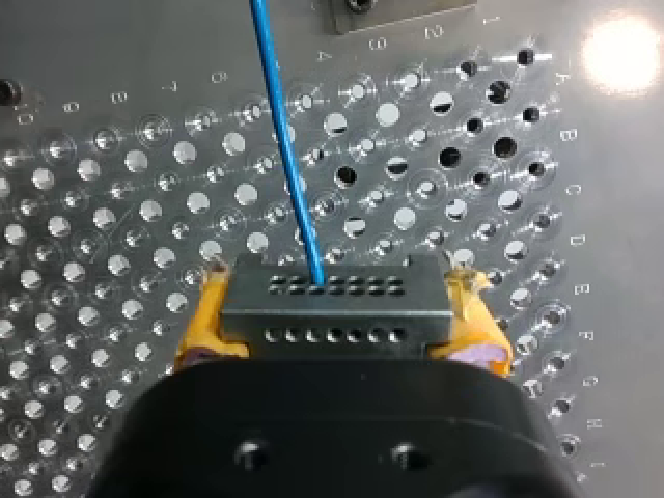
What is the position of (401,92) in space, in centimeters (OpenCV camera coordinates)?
(2.7, -6.0, 24.2)

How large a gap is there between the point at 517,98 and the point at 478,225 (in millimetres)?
53

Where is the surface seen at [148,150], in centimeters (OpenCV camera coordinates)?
(-7.4, -3.9, 25.3)

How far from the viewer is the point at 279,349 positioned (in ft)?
0.376

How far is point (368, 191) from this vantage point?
0.824 ft

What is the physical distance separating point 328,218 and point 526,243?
0.084m

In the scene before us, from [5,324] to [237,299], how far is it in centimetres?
20.8

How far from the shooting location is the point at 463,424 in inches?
3.01

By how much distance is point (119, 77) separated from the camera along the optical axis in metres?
0.247

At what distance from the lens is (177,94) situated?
0.807 ft

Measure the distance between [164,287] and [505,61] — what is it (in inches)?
6.53

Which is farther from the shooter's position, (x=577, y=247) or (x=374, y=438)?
(x=577, y=247)

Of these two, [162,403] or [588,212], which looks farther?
[588,212]

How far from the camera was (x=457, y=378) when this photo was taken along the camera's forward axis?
0.279ft

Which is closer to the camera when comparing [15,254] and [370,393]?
[370,393]

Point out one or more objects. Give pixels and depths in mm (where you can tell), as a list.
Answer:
- connector (333, 310): 112 mm
- blue cable (285, 135)

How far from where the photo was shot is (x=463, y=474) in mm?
69

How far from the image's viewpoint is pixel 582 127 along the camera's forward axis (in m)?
0.248
